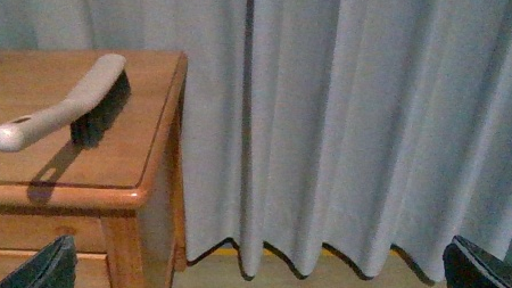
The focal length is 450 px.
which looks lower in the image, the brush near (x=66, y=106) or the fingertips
the fingertips
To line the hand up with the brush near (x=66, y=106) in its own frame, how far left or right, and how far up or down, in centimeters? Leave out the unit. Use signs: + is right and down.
-16, 12
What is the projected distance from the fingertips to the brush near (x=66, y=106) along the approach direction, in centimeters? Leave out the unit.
34
